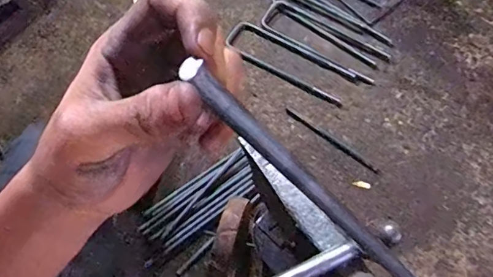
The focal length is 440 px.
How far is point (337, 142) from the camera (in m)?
1.100
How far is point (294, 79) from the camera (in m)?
1.187
